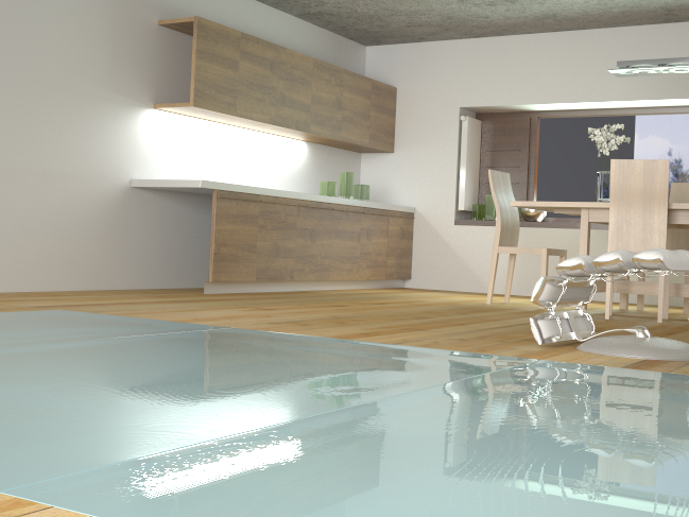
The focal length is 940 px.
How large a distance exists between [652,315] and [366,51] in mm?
4439

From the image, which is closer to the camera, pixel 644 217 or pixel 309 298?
pixel 644 217

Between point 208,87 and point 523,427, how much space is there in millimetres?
5291

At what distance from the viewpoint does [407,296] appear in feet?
25.0

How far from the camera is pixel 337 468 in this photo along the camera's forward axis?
65.1 inches

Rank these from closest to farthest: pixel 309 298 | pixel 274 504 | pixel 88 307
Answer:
pixel 274 504 < pixel 88 307 < pixel 309 298

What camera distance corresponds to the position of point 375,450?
5.95ft

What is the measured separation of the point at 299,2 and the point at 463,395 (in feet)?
19.9

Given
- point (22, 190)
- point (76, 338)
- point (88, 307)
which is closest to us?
point (76, 338)

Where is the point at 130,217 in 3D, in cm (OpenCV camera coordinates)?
(-156, -30, 686)

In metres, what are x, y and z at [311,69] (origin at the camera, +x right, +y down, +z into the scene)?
(-0.28, -1.63, 8.11)

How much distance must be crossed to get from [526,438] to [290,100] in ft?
20.2

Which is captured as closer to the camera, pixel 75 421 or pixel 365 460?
pixel 365 460

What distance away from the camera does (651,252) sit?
3.66 m

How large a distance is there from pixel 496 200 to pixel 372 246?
186cm

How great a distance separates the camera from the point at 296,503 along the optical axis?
1.42m

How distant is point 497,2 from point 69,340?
211 inches

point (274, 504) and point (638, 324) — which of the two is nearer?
point (274, 504)

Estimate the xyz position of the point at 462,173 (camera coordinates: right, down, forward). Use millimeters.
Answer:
(1143, -824, 9086)

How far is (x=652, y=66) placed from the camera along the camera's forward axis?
6660 millimetres

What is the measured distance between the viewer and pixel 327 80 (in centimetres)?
833

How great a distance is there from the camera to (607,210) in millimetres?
6283

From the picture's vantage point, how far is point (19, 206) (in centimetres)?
601
